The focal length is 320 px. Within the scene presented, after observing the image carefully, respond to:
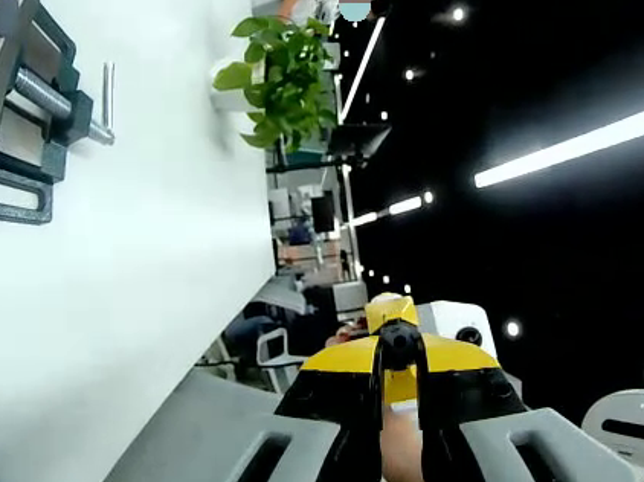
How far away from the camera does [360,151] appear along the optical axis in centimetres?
254.6

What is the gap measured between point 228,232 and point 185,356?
452 millimetres

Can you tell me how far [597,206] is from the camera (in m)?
1.870

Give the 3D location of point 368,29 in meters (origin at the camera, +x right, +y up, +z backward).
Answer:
(0.660, 3.680, -4.733)

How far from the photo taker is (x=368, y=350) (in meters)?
0.101

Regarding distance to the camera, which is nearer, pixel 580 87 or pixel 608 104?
pixel 608 104

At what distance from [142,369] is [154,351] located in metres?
0.041

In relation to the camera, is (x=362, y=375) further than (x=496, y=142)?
No

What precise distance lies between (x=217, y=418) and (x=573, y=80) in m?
3.050

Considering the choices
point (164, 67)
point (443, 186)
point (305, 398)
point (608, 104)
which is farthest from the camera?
point (443, 186)

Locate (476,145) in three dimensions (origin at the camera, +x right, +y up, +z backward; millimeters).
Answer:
(1760, 1088, -3271)

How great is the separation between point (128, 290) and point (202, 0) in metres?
0.578

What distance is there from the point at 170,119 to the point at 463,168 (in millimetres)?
3771

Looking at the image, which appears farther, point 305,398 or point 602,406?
point 602,406

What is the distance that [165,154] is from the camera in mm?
424

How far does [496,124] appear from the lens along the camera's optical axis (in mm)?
2891

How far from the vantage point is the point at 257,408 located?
39.1cm

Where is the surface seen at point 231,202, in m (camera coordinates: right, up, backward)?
(-0.260, 0.103, -0.885)

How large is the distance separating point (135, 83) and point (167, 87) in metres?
0.114

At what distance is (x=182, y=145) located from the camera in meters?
0.496

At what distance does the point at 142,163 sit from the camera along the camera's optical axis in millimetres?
347

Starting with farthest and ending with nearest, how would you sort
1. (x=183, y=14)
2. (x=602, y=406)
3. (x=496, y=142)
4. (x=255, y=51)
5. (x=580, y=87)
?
(x=496, y=142) > (x=580, y=87) > (x=255, y=51) > (x=183, y=14) > (x=602, y=406)

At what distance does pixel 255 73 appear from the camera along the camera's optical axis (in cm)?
63.8
